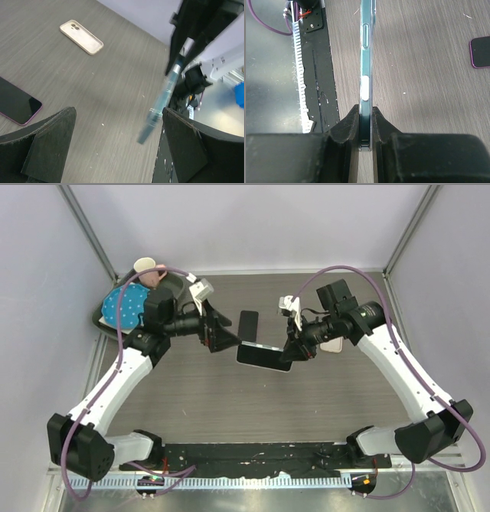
Report the distance the blurred bluish slab @ <162, 101> lies ahead of the fingertips along the gripper's heading. I need it in mm.
Around 19 mm forward.

Whether the blurred bluish slab @ <162, 101> is to the gripper's right. Yes or no?
yes

